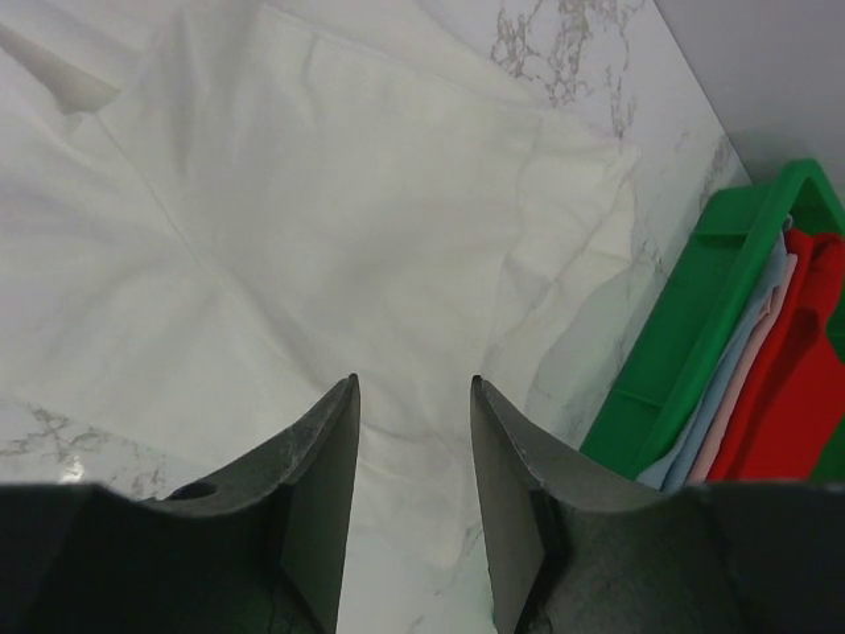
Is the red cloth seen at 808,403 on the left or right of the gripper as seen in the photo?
right
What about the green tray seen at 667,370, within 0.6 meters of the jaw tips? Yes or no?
Yes
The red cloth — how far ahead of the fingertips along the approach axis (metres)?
0.13
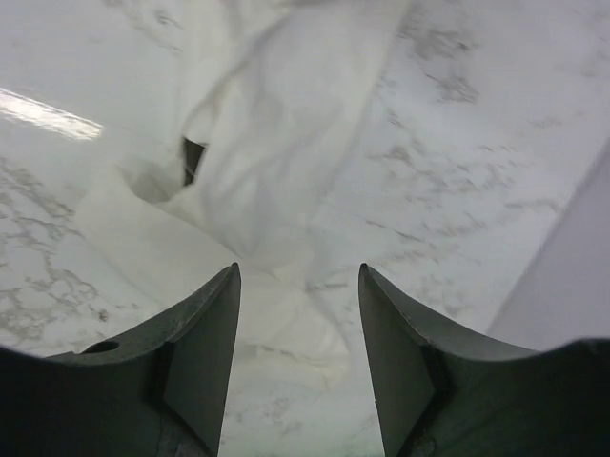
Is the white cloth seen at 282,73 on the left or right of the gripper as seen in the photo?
left
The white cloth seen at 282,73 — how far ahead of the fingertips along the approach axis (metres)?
0.21
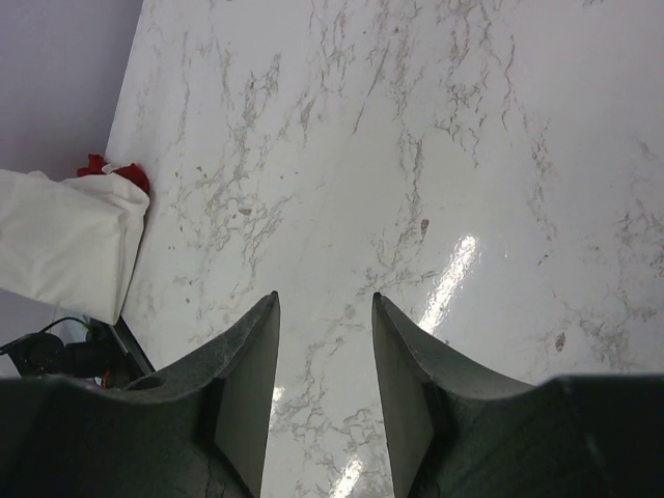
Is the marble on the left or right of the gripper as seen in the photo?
right
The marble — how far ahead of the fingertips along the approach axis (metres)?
0.19
